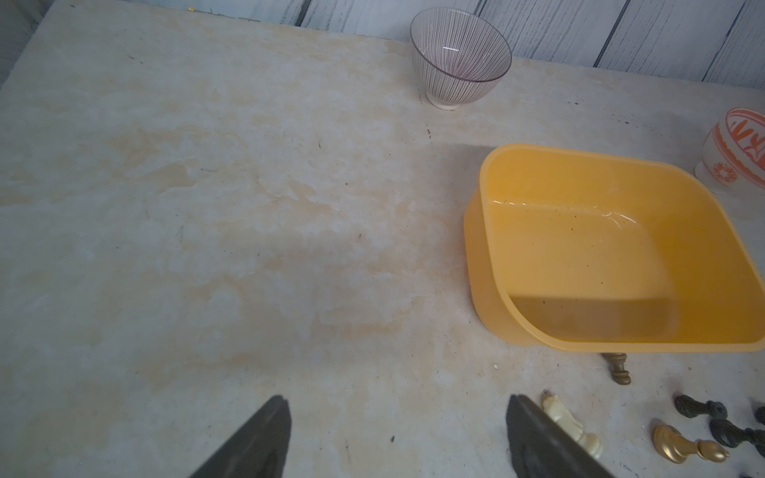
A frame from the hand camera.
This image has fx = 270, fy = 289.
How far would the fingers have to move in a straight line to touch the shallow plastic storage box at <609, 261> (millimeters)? 296 millimeters, roughly.
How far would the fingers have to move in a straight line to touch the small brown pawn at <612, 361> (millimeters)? 246 millimeters, roughly.
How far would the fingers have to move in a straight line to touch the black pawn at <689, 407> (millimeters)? 300 millimeters, roughly.
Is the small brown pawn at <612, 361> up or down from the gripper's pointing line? Move down.
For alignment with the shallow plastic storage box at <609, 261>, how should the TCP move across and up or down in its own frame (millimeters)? Go 229 millimeters right and 47 millimeters down.
